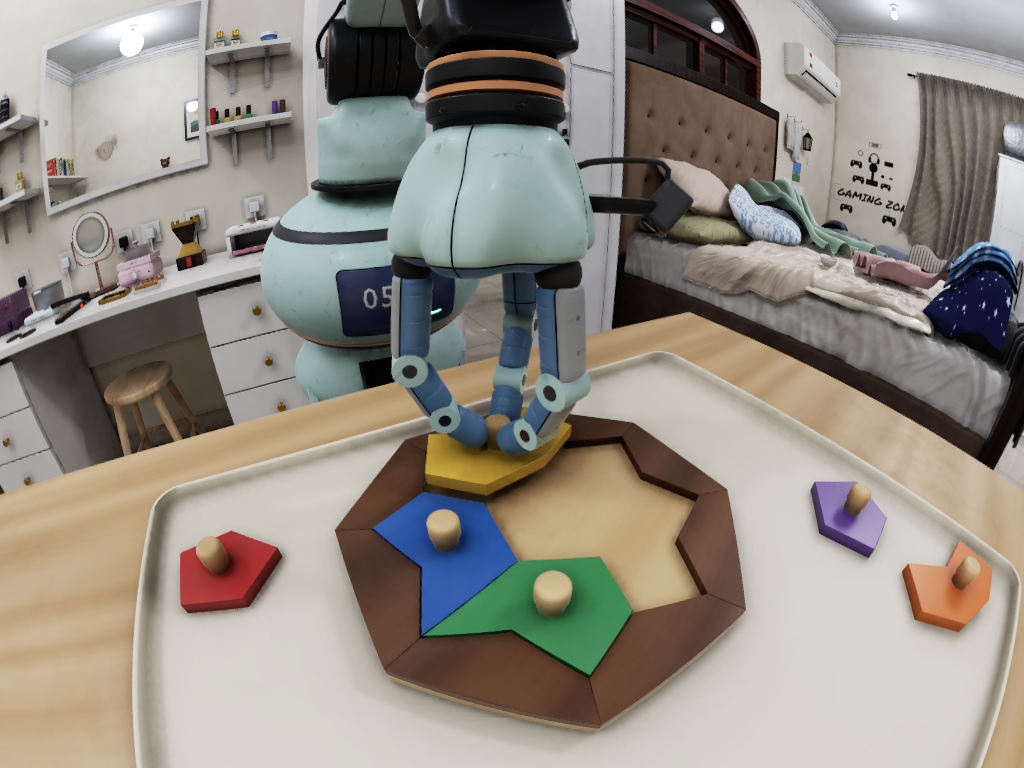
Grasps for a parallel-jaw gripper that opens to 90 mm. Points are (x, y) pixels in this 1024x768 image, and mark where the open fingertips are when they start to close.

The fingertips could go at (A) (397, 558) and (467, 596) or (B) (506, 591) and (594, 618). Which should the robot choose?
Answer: B

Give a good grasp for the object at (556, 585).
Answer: [[507, 597], [593, 608]]

